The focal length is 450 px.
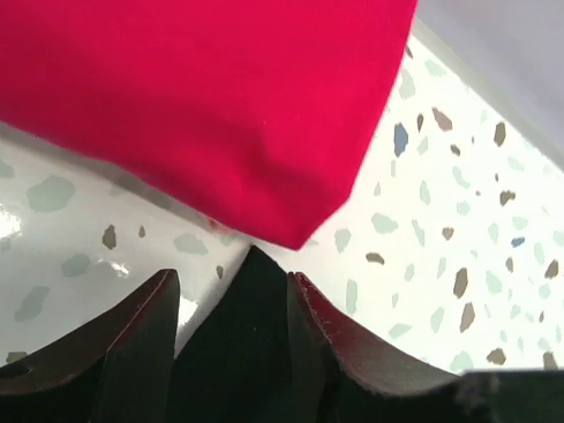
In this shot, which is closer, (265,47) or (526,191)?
(265,47)

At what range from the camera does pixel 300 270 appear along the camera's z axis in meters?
0.240

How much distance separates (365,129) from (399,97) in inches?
4.36

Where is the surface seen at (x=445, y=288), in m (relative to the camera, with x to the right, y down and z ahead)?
(0.105, 0.049, 0.294)

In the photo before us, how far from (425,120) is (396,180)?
51 millimetres

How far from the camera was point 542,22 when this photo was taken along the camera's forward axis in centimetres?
28.6

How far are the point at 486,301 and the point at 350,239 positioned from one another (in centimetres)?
12.3

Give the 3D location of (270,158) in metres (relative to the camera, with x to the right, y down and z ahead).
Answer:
(-0.005, -0.021, 0.177)

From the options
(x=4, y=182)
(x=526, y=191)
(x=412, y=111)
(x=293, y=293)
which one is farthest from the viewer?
(x=526, y=191)

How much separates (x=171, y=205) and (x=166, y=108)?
0.062 m

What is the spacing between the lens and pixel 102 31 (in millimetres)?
145

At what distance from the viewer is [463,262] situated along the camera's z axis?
30.5 centimetres

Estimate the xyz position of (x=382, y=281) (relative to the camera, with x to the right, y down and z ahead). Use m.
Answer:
(0.058, 0.041, 0.268)

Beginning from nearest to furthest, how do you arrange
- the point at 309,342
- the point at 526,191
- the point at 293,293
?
the point at 309,342 → the point at 293,293 → the point at 526,191

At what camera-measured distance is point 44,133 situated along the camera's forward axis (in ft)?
0.500

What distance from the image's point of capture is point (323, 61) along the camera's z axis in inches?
7.30

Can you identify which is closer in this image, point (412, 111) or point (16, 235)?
point (16, 235)

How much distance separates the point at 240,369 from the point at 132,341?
0.138 meters

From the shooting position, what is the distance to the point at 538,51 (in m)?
0.307

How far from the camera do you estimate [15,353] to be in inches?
6.68

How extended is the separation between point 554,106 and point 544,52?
56mm

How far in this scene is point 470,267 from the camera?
308 mm

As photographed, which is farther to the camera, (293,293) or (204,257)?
(204,257)
